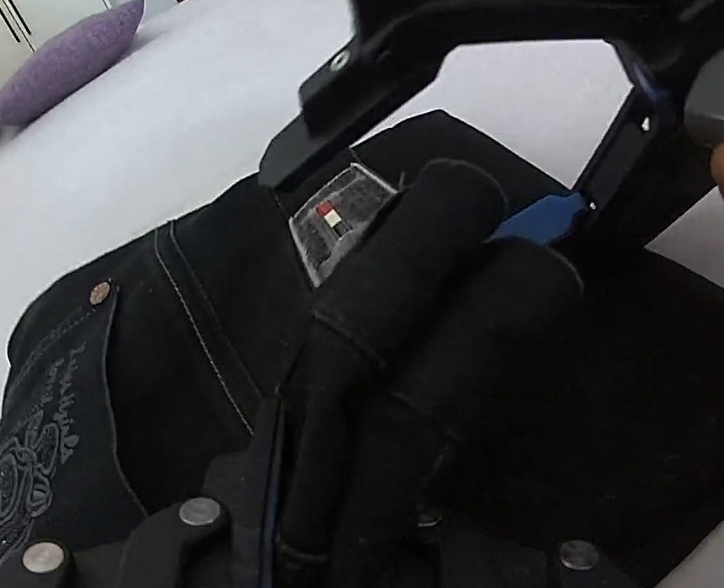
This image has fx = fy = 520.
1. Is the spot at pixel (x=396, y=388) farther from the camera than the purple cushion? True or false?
false
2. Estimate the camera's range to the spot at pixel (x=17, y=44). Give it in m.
1.797
